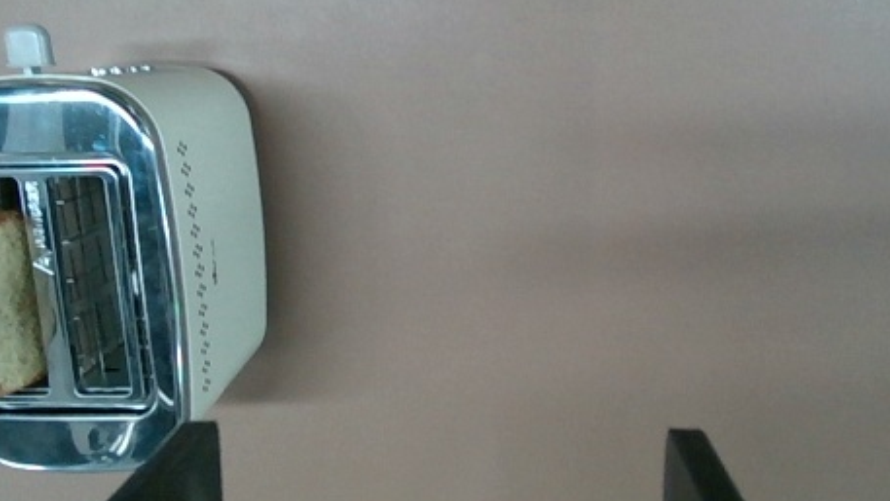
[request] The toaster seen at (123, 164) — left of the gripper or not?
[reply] Yes
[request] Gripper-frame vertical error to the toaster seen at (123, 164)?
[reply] 1.9 inches up
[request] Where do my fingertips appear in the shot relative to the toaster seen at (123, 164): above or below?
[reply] Below
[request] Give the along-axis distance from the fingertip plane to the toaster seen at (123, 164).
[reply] 11.0 inches
